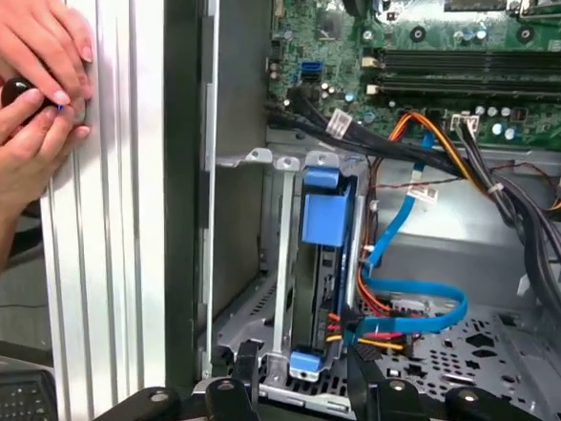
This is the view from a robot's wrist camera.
The disk at column 322, row 266 sits 8 inches from the camera.
In this image, the depth of pixel column 290, row 34 is roughly 13 inches.
The depth of pixel column 0, row 357 is 27 inches.
Pixel column 359, row 368 has a depth from the camera of 5 inches.
The distance from the disk at column 322, row 266 to pixel column 514, row 159 is 8 inches.
Pixel column 514, row 159 has a depth from the camera of 12 inches.
Of pixel column 225, row 90 and pixel column 266, row 4, nearest the camera position is pixel column 225, row 90.
The Euclidean distance from pixel column 0, row 357 to pixel column 266, row 4 measures 30 inches.
